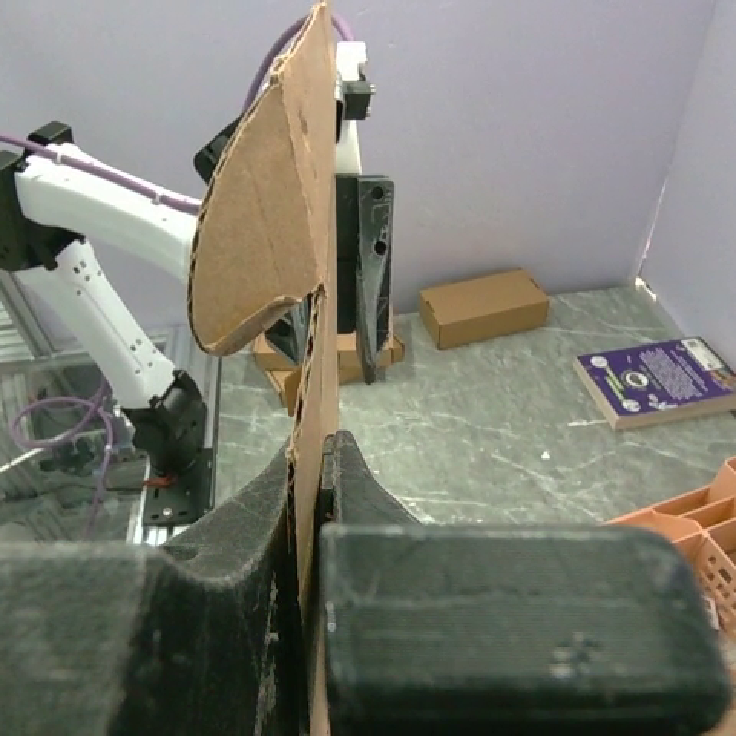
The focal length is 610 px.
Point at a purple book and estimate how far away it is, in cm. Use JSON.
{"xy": [676, 379], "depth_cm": 83.8}
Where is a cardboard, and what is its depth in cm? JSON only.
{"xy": [496, 305], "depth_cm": 93.3}
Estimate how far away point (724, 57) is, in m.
0.769
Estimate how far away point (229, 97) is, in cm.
77.8
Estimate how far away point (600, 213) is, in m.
0.965
